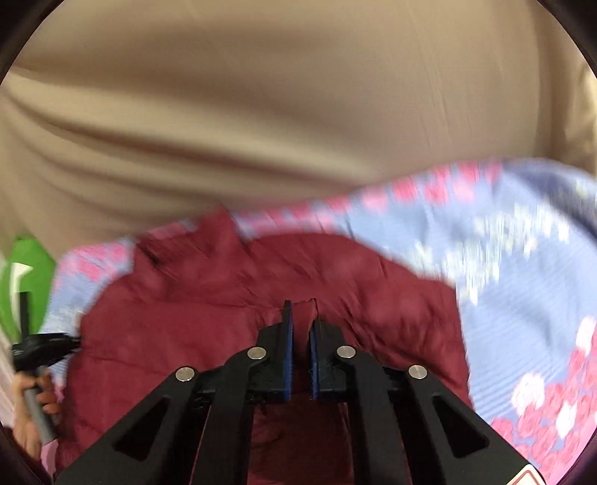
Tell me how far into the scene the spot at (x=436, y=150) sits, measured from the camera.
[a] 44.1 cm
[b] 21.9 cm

[b]

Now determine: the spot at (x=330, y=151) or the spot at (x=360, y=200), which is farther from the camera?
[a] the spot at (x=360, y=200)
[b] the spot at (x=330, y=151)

[a]

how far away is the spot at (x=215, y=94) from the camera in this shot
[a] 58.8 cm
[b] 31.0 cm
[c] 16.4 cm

[c]

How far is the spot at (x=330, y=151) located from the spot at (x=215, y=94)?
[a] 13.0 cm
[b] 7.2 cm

[a]

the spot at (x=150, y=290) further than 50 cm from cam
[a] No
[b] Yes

[a]

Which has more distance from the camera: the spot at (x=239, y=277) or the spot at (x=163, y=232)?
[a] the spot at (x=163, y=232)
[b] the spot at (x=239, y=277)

[a]

